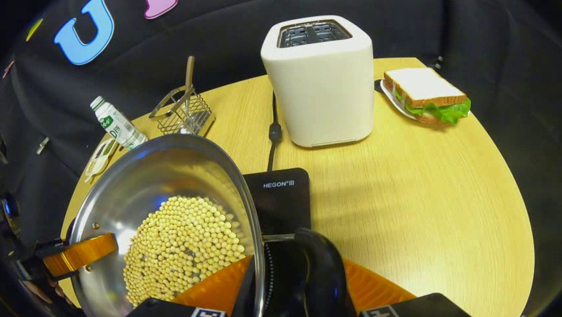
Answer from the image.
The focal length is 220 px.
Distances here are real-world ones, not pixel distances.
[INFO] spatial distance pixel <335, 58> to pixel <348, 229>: 208 mm.
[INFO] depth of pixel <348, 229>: 215 mm.
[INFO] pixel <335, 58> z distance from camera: 186 mm.
